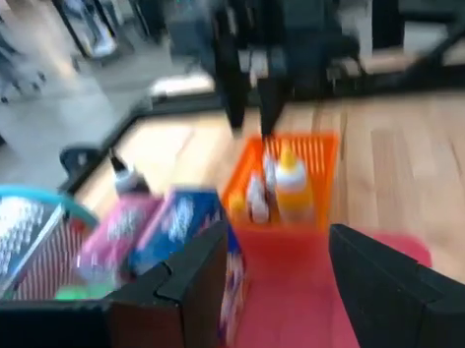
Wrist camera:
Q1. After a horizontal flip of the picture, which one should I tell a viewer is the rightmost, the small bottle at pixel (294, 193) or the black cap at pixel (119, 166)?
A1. the black cap

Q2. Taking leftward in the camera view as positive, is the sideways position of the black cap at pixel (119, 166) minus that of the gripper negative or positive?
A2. positive

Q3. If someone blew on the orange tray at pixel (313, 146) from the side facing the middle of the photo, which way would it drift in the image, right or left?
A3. right

